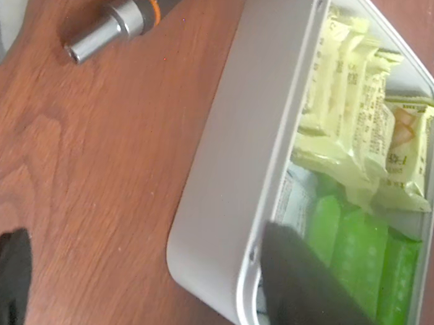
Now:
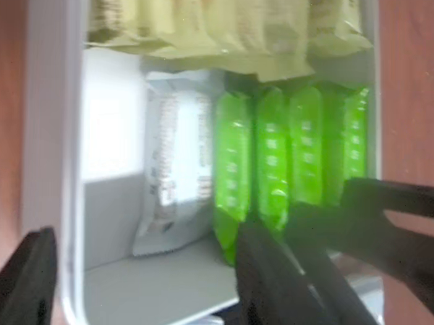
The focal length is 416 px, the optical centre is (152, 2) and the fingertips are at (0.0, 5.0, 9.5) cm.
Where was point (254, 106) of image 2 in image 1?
[343, 216]
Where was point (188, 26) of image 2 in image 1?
[332, 130]
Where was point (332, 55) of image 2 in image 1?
[394, 206]
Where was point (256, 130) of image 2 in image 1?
[340, 235]
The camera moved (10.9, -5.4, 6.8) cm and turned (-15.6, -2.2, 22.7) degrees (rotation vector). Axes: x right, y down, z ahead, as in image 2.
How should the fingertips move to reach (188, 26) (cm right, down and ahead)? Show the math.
In image 1: (332, 130)
Lens distortion: small
With the camera's turn undone = (332, 130) rotated by (15.6, 2.2, -22.7) degrees = (360, -64)
Parallax in x = 360 - 188 = 172 px
Pixels from centre = 360 - 152 = 208 px
Depth = (focal length * move right - pixels from centre * move ahead) / parallax = (416 * 10.9 - 208 * 6.8) / 172 = (4534.4 - 1414.4) / 172 = 3120 / 172 = 18.1 cm
Right of the camera = (x - centre x) * depth / focal length = (188 - 152) * 18.1 / 416 = 1.6 cm
Down from the camera = (y - centre y) * depth / focal length = (26 - 2) * 18.1 / 416 = 1.0 cm
From the fingertips = (right, down, depth) - fingertips = (1.6, 1.0, 18.1) - (0.0, 5.0, 9.5) = (1.6, -4.0, 8.6) cm
Between the fingers? no
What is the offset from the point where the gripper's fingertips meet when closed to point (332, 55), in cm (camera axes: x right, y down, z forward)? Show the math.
In image 1: (394, 206)
Lens distortion: small
With the camera's turn undone = (394, 206) rotated by (15.6, 2.2, -22.7) degrees = (437, -19)
Parallax in x = 437 - 332 = 105 px
Pixels from centre = 437 - 152 = 285 px
Depth = (focal length * move right - pixels from centre * move ahead) / parallax = (416 * 10.9 - 285 * 6.8) / 105 = (4534.4 - 1938) / 105 = 2596.4 / 105 = 24.7 cm
Right of the camera: about 10.8 cm
Down from the camera: about 2.9 cm
From the fingertips = (right, down, depth) - fingertips = (10.8, 2.9, 24.7) - (0.0, 5.0, 9.5) = (10.8, -2.1, 15.2) cm
Between the fingers? no
